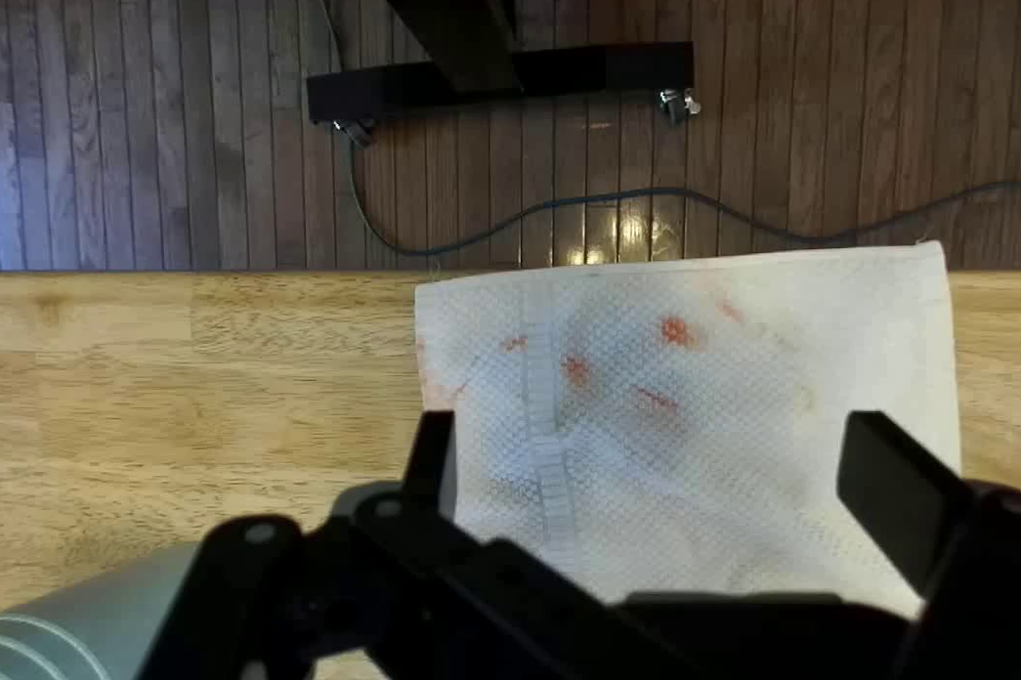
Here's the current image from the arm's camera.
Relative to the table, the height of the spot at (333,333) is 0 mm.
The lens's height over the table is 387 mm.
